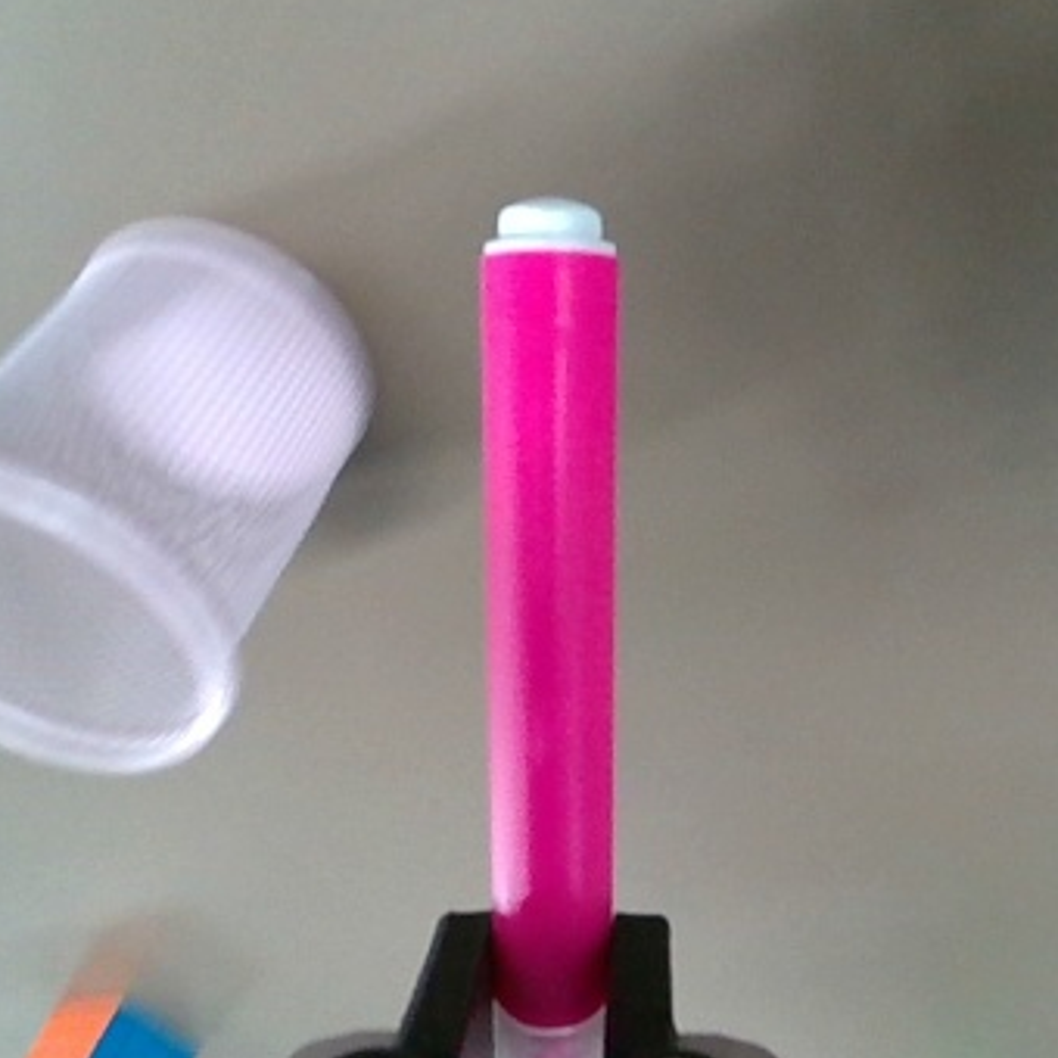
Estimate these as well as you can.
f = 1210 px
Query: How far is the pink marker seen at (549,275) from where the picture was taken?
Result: Roughly 12.3 cm
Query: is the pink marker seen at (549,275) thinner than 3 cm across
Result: Yes
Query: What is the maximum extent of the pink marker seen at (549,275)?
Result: Roughly 9.7 cm
